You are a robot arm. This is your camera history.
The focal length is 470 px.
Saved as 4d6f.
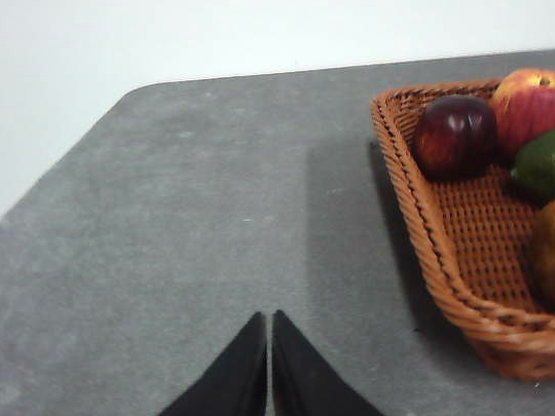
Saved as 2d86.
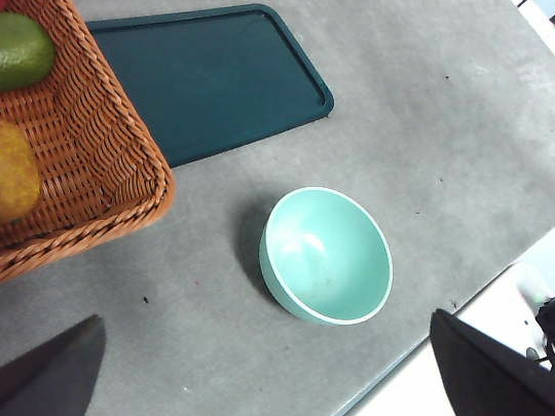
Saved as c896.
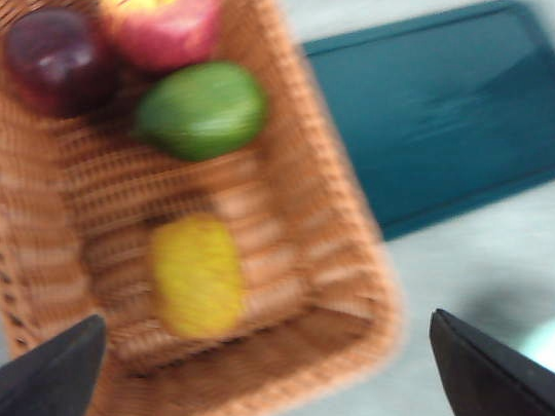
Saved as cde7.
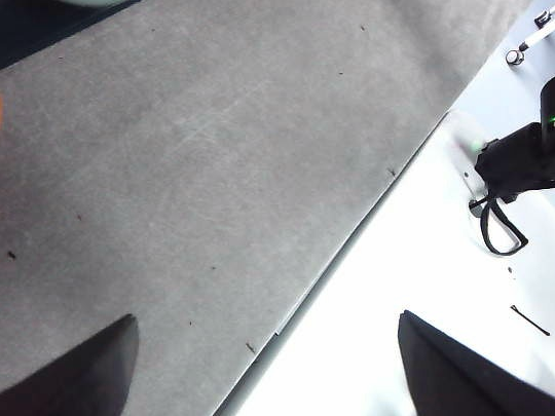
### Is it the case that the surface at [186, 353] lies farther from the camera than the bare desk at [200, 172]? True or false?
false

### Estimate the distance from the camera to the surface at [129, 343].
The distance from the camera to the surface at [129, 343] comes out to 4.5 in.

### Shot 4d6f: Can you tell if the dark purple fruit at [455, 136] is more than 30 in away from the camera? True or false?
false

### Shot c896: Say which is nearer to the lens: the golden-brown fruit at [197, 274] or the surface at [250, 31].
Checking the golden-brown fruit at [197, 274] against the surface at [250, 31], the one with less depth is the golden-brown fruit at [197, 274].

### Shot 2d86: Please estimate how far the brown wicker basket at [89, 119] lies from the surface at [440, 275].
The distance from the brown wicker basket at [89, 119] to the surface at [440, 275] is 15.0 in.

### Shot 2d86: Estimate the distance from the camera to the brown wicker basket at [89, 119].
The brown wicker basket at [89, 119] lies at roughly 14.3 in from the camera.

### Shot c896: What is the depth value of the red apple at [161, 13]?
Relative to the camera, the red apple at [161, 13] sits at a depth of 10.4 in.

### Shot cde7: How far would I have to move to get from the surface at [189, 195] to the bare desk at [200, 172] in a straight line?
distance from the surface at [189, 195] to the bare desk at [200, 172] is roughly 0.8 in

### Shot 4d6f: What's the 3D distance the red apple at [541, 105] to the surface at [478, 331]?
The distance from the red apple at [541, 105] to the surface at [478, 331] is 8.7 in.

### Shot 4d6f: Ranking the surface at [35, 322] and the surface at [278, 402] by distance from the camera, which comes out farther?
Depth comparison of the surface at [35, 322] and the surface at [278, 402]: the farther is the surface at [35, 322].

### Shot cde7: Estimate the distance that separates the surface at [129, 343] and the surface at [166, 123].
The real-world distance between the surface at [129, 343] and the surface at [166, 123] is approximately 9.8 in.

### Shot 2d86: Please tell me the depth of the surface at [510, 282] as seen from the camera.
The surface at [510, 282] lies at roughly 21.7 in from the camera.

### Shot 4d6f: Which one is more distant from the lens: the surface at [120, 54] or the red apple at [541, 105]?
Of the surface at [120, 54] and the red apple at [541, 105], the more distant from the viewpoint is the surface at [120, 54].

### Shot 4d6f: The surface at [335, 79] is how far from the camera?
The distance between the lens and the surface at [335, 79] is 26.1 in.

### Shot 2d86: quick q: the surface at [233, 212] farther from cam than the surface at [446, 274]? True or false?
false

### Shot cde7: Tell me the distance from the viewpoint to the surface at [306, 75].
The surface at [306, 75] is at a depth of 16.8 in.

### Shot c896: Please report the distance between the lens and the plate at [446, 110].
The plate at [446, 110] sits 14.6 in from the camera.

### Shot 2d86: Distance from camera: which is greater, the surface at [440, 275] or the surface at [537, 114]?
Ranking the surface at [440, 275] and the surface at [537, 114] by depth, the farther comes out as the surface at [537, 114].

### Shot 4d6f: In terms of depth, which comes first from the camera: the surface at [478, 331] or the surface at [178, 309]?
From the camera's viewpoint, the closer of the surface at [478, 331] and the surface at [178, 309] is the surface at [478, 331].

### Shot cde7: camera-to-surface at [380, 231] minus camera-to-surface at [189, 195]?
How much farther the surface at [380, 231] is than the surface at [189, 195] from the camera: 3.1 in.

